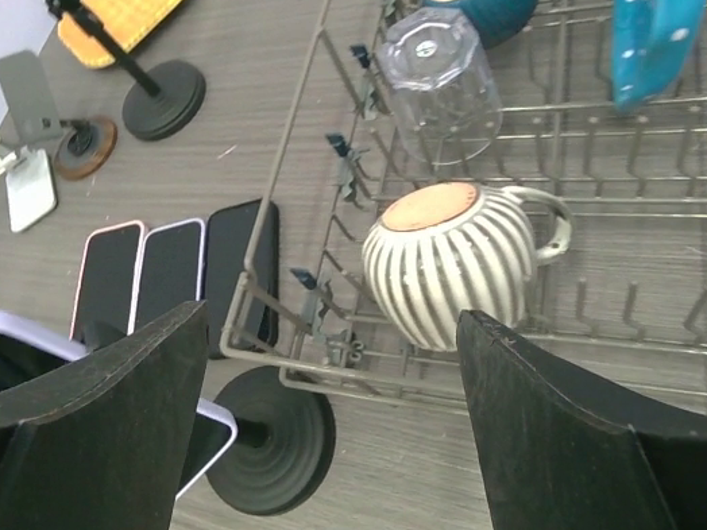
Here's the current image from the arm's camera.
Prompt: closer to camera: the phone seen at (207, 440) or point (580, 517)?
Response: Point (580, 517)

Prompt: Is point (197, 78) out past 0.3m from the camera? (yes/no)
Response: Yes

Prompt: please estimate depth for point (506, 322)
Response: 0.299m

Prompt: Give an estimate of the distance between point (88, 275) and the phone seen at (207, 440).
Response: 0.337m

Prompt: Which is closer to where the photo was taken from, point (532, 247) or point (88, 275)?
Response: Point (532, 247)

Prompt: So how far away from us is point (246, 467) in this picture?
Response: 0.399m

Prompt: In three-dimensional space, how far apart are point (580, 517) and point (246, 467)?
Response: 0.364m

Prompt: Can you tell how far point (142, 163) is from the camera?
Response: 0.598m

